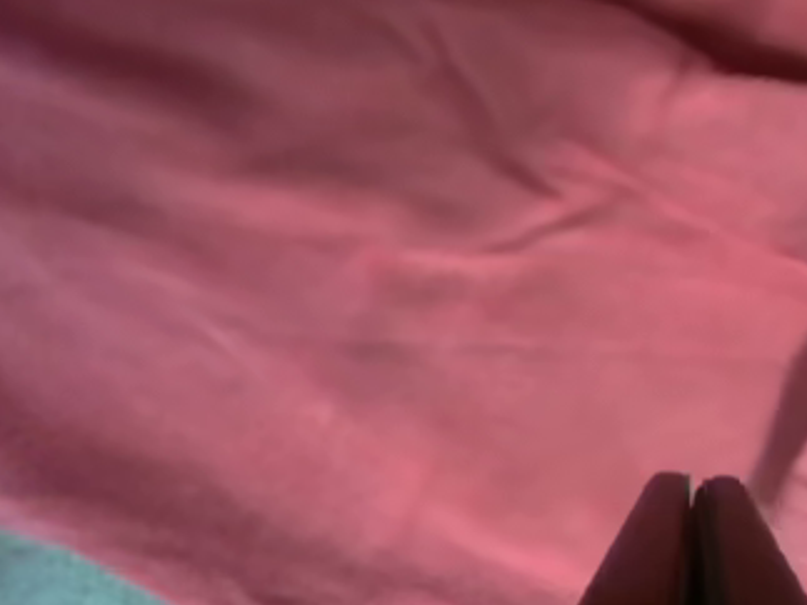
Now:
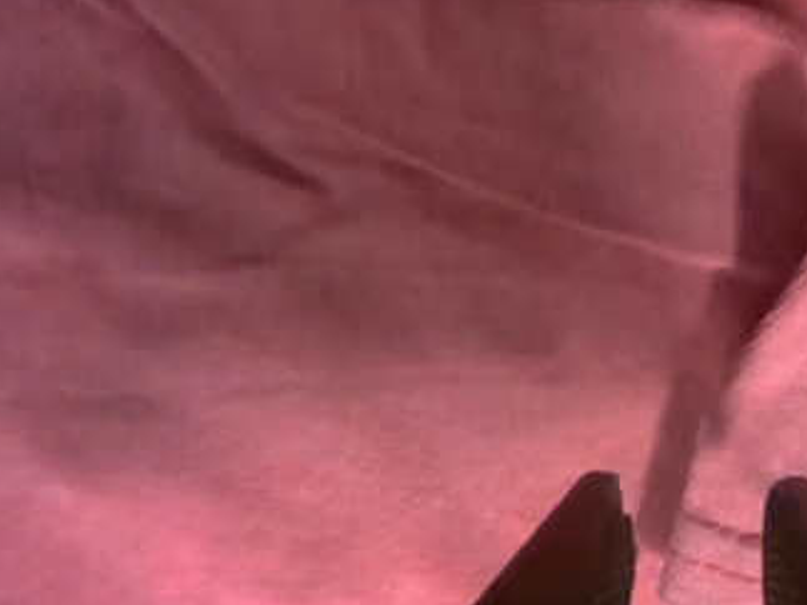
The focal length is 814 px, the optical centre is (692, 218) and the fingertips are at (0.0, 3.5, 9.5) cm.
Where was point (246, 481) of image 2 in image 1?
[466, 420]
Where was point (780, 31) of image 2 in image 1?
out of view
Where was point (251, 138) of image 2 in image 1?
[516, 158]
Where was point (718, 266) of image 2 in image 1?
out of view
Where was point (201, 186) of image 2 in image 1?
[472, 189]
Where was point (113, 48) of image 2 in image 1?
[423, 81]
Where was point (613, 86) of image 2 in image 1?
[801, 150]
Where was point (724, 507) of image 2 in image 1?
out of view
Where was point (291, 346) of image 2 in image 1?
[518, 318]
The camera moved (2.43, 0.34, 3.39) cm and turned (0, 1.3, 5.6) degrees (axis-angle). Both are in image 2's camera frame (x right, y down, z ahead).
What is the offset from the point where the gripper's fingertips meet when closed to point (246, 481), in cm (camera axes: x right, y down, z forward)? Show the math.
In image 1: (466, 420)
Lens distortion: small
Corrected for the turn = (466, 420) rotated by (0, -1.3, -5.6) degrees = (467, 443)
Shift in x = 467 - 246 = 221 px
Pixels from centre = 467 - 692 = -225 px
Depth = (focal length · move right - pixels from centre · move ahead) / shift = (814 · 2.43 - (-225) · 3.39) / 221 = (1978.02 - (-762.75)) / 221 = 2740.77 / 221 = 12.4 cm
Right of the camera = (x - centre x) · depth / focal length = (246 - 692) · 12.4 / 814 = -6.8 cm
Down from the camera = (y - centre y) · depth / focal length = (481 - 218) · 12.4 / 814 = 4.0 cm
Offset = (right, down, depth) - fingertips = (-6.8, 4.0, 12.4) - (0.0, 3.5, 9.5) = (-6.8, 0.5, 2.9) cm
Between the fingers? no
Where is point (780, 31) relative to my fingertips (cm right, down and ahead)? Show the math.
In image 1: out of view, so can't triangulate
Depth ≈ 10.5 cm
Right of the camera = (x - centre x) · depth / focal length = (780 - 692) · 10.5 / 814 = 1.1 cm
Down from the camera = (y - centre y) · depth / focal length = (31 - 218) · 10.5 / 814 = -2.4 cm
Offset = (right, down, depth) - fingertips = (1.1, -2.4, 10.5) - (0.0, 3.5, 9.5) = (1.1, -5.9, 1.0) cm
Between the fingers? no
